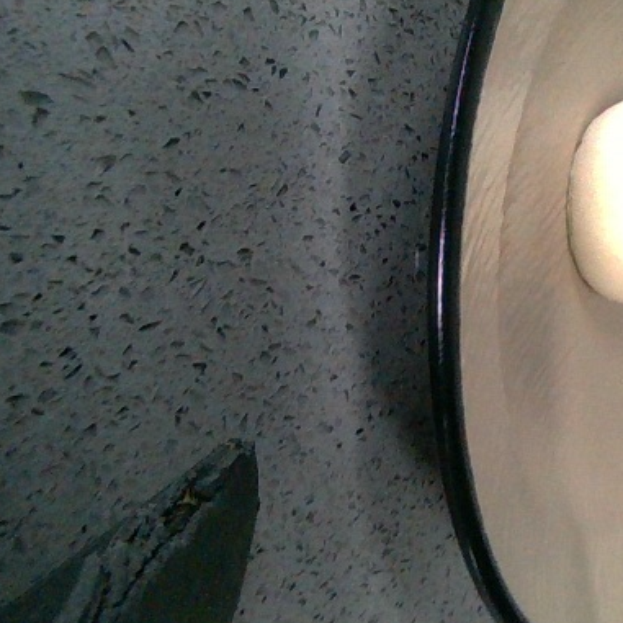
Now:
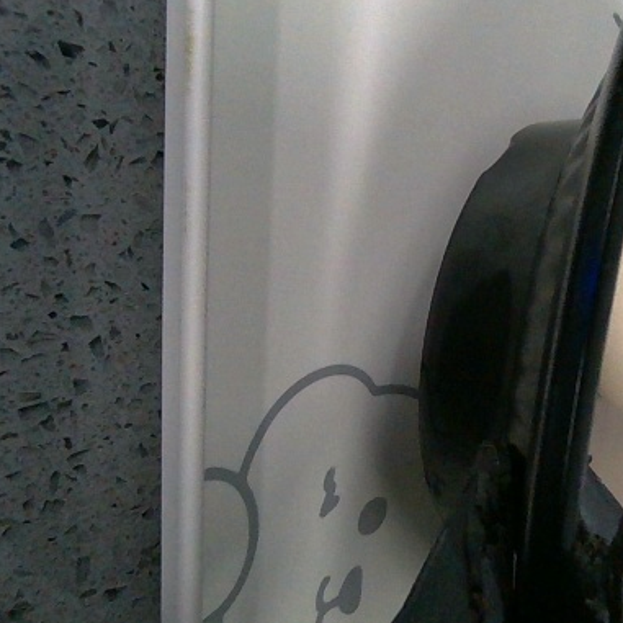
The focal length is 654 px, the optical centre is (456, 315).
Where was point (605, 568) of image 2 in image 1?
on the gripper
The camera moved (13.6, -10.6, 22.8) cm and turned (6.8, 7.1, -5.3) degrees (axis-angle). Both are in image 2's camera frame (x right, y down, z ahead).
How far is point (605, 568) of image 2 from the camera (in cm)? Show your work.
Same point in image 1: it moves with the camera, so can't triangulate
Estimated depth: about 7.1 cm
